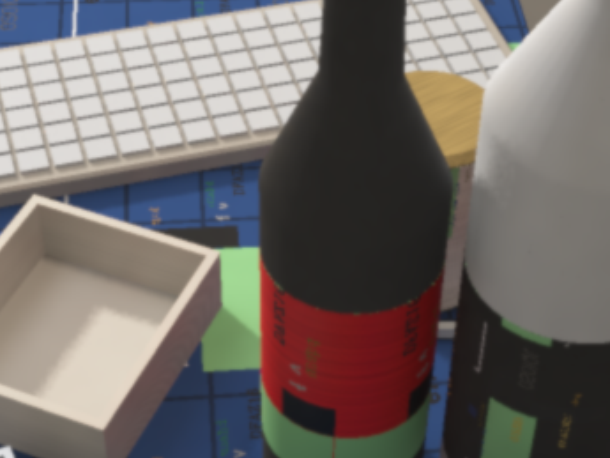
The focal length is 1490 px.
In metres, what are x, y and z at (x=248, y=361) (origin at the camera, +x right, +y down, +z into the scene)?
(-0.029, 0.067, 0.757)

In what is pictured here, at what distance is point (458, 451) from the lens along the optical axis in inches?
25.44

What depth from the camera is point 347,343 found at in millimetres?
589

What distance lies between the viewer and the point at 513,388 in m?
0.590

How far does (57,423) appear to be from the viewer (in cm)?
68.5

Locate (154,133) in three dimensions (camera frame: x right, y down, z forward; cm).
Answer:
(-8.6, -5.5, 85.8)

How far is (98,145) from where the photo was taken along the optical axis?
849mm

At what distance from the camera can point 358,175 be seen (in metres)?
0.542

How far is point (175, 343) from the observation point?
73.3 cm

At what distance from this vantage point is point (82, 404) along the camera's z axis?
73.2 centimetres

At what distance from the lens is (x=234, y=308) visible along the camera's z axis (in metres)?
0.783

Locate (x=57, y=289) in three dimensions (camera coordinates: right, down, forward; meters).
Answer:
(-0.130, 0.032, 0.788)
